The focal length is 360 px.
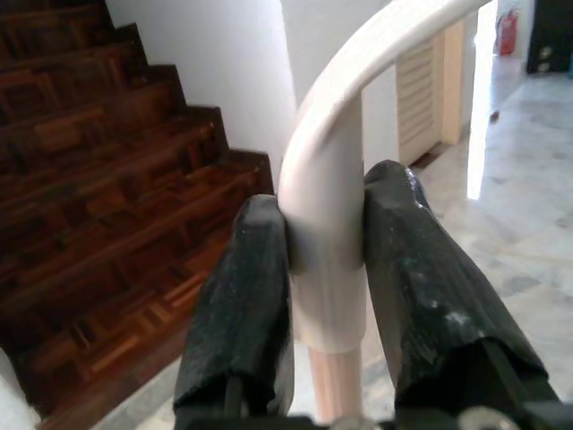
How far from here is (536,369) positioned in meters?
0.08

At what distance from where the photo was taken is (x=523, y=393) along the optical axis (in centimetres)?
7.4

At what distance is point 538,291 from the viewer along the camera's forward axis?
40.67 inches

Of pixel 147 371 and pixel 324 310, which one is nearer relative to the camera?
pixel 324 310

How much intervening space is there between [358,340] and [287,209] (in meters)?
0.05

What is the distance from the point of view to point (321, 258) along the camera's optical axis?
8.6cm

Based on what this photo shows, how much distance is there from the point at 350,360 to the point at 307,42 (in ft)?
3.48

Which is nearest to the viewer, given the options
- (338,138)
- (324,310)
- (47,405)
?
(338,138)

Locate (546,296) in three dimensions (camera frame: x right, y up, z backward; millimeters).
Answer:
(730, -249, -1016)

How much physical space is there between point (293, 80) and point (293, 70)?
0.03 meters

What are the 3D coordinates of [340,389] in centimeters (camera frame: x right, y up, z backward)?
(1.7, -5.8, -11.6)

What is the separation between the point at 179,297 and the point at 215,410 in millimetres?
983

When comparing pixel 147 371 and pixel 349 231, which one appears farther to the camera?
pixel 147 371

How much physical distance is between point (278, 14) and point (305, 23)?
0.331ft

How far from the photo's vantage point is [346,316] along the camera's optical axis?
9.9cm

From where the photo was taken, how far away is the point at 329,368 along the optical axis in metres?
0.11

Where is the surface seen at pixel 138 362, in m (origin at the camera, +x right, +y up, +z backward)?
(-0.356, -0.368, -0.856)

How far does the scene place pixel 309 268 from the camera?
0.291 feet

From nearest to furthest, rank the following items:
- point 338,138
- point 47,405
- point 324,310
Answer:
point 338,138 < point 324,310 < point 47,405

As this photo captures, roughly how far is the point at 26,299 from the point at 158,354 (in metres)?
0.35

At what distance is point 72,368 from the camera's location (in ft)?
2.82

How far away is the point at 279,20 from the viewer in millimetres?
949

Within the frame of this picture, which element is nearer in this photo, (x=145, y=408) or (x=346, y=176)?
(x=346, y=176)
